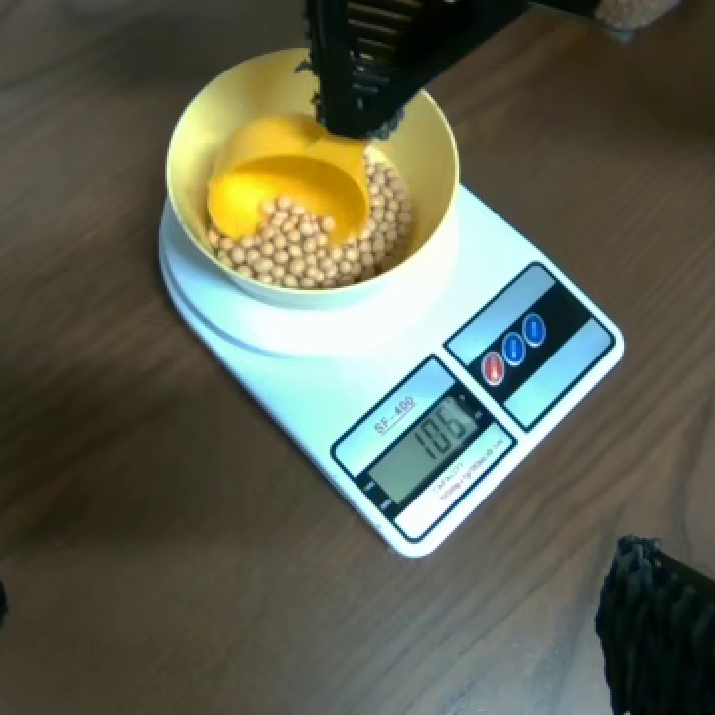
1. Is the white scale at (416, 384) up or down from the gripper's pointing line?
down
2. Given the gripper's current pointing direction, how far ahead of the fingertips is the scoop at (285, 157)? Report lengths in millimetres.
about 175 millimetres
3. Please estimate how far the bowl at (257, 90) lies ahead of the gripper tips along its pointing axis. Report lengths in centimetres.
about 24.1 centimetres
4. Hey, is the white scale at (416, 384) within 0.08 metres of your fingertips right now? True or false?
false
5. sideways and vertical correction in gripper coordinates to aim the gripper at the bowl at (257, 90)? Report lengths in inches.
left by 0.8 inches; up by 2.1 inches
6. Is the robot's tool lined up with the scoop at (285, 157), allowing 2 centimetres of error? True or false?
false
